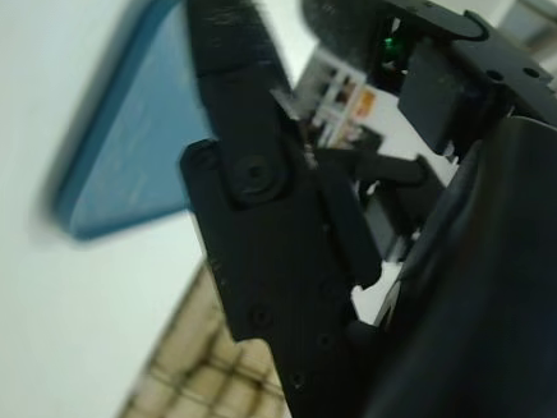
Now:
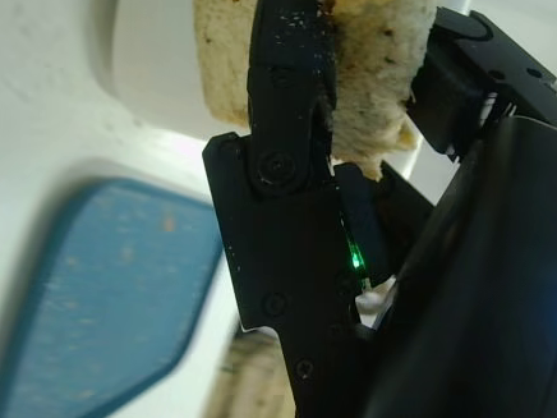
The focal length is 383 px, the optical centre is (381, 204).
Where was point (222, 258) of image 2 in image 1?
hidden
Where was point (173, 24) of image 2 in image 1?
out of view
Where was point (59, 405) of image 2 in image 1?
[114, 201]
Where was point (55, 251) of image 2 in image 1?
[139, 44]
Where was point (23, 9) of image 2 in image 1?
out of view
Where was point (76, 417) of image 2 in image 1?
[123, 217]
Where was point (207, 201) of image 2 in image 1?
hidden
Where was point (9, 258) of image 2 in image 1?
[101, 38]
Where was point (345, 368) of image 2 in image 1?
on the gripper
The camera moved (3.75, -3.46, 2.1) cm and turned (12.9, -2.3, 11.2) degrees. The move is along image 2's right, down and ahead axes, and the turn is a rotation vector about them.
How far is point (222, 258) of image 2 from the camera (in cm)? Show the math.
Match in image 1: hidden, so can't triangulate
Depth by eye: about 43.8 cm
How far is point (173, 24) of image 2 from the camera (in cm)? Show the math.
Match in image 1: out of view, so can't triangulate
Depth by eye: about 17.5 cm
